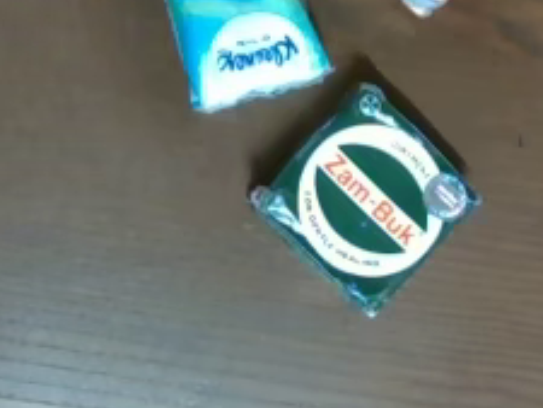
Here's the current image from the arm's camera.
- the green Zam-Buk tin real width (centimeters): 6.1
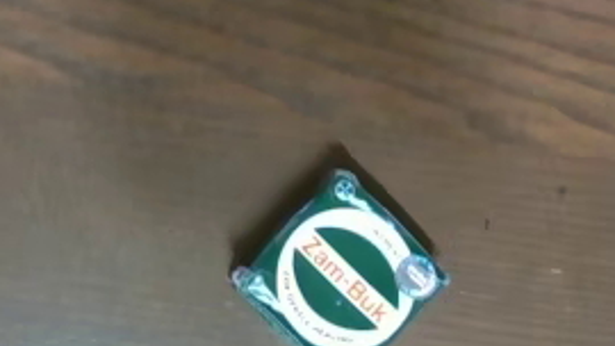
- the teal packet real width (centimeters): 6.2
